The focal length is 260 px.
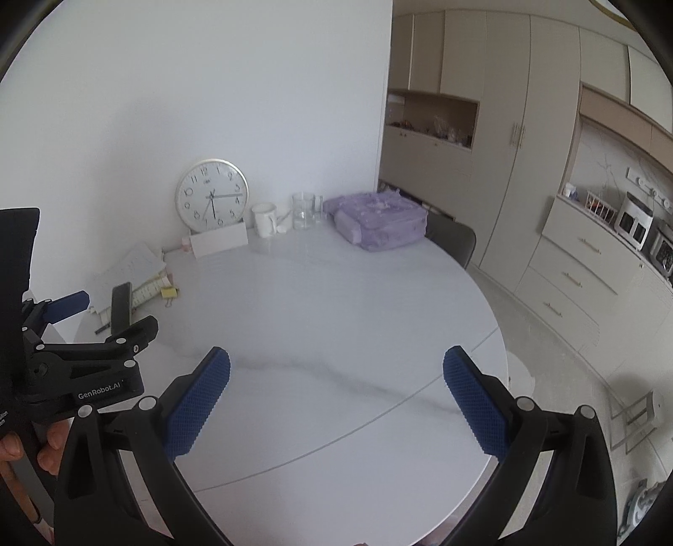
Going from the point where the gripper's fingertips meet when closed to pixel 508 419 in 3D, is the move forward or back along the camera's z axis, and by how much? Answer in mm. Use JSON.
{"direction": "back", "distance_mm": 68}

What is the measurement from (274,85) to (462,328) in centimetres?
90.8

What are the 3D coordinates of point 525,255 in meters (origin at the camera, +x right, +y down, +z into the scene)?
(1.414, -0.159, 1.547)

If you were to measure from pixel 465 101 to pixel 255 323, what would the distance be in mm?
2141

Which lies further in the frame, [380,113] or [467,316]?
[380,113]

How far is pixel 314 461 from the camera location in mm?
345

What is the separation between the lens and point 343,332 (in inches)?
22.35

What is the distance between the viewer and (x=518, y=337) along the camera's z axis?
1.453 meters

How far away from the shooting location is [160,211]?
70.3cm

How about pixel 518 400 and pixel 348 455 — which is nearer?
pixel 518 400

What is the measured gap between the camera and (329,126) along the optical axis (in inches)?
33.44

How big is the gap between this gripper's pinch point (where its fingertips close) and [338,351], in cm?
41.3

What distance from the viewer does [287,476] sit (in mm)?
319

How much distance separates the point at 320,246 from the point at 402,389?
516mm

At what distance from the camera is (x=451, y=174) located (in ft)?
6.288

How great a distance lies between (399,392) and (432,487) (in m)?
0.201

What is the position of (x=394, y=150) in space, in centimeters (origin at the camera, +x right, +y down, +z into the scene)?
(61.0, -128.9, 237.3)

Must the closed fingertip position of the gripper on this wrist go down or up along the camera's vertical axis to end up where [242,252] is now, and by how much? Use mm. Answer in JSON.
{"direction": "up", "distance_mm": 117}

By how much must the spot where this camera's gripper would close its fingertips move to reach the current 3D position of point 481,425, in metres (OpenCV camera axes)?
(0.053, 0.018, -0.057)

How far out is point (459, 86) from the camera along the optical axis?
57.65 inches

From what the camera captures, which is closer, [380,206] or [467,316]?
[467,316]

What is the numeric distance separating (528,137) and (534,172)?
9.79 inches

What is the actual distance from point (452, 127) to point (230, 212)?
2.118 m

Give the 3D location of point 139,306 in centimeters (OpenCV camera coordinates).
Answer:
(-54.5, 8.2, 57.5)

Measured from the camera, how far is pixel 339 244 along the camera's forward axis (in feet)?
2.764

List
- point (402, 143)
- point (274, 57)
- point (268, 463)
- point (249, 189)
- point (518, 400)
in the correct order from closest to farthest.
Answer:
point (518, 400) < point (268, 463) < point (274, 57) < point (249, 189) < point (402, 143)

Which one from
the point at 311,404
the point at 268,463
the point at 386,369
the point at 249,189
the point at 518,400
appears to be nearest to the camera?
the point at 518,400
